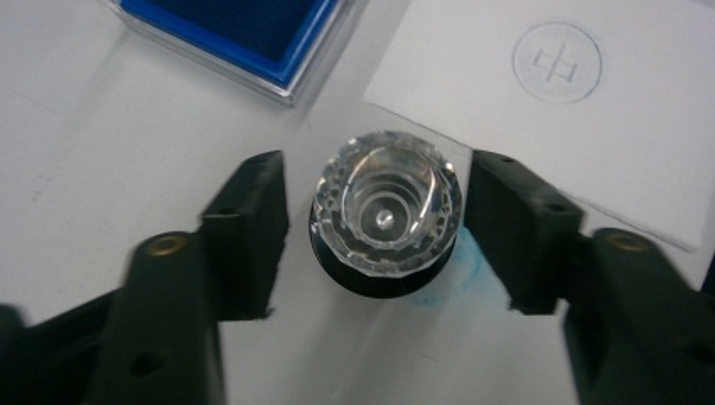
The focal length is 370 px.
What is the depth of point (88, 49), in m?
0.168
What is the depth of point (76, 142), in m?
0.161
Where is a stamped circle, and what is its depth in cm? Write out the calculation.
Position in the image: (557, 61)
Opposite edges: (513, 63), (601, 63)
Apparent size = 601 − 513 = 88 px
Physical size ≈ 3.9 cm
Distance from the camera = focal length × physical size ÷ apparent size = 370 × 3.9 ÷ 88 = 16.4 cm
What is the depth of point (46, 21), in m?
0.171
